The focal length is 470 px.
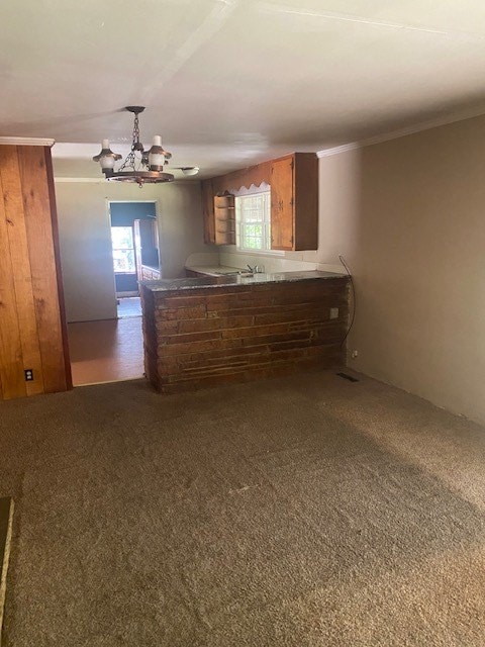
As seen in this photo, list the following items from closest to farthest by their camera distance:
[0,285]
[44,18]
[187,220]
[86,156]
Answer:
[44,18], [0,285], [86,156], [187,220]

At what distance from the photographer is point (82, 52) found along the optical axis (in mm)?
2041

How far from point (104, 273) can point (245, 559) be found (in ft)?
20.3

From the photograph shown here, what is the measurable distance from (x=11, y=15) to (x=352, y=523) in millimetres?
2587

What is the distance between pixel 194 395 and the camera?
425 centimetres

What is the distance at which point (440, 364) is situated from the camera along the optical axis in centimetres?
380

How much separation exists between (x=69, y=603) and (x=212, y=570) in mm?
583

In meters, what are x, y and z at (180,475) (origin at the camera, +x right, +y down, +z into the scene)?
(-0.37, 0.92, 2.84)

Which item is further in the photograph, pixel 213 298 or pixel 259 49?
pixel 213 298

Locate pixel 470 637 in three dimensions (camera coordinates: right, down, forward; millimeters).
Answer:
(810, 1115, 1675)

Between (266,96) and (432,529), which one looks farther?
(266,96)

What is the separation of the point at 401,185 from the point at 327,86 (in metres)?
1.62

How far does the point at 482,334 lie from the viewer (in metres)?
3.40

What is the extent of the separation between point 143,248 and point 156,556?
9194mm

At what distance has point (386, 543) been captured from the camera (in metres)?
2.19

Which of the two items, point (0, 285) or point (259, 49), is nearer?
point (259, 49)

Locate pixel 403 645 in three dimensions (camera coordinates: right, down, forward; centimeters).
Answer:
(56, 112, 164)

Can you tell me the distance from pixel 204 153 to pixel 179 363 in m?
2.33

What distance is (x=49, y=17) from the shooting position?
1.70 m

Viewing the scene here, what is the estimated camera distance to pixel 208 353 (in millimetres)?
4418

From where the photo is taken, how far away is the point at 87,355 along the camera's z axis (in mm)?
5633

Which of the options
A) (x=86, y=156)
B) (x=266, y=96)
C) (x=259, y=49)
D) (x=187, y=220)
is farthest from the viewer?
(x=187, y=220)

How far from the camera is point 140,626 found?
68.6 inches
